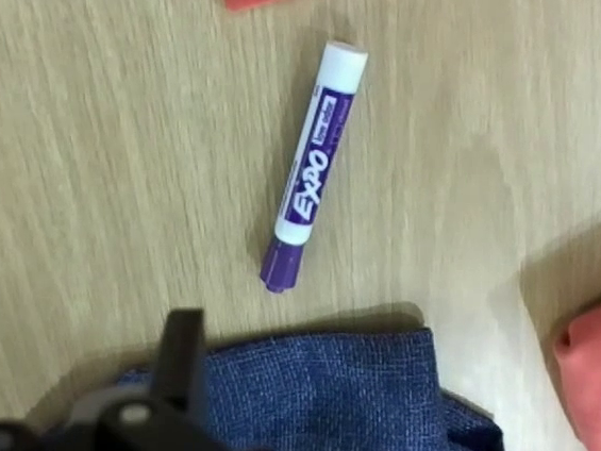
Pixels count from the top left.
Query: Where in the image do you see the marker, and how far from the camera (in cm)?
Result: (x=311, y=170), 34.1cm
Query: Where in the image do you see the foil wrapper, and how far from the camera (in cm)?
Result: Not in frame.
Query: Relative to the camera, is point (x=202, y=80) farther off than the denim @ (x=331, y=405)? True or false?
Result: False.
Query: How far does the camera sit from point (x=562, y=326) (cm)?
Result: 41.6cm.
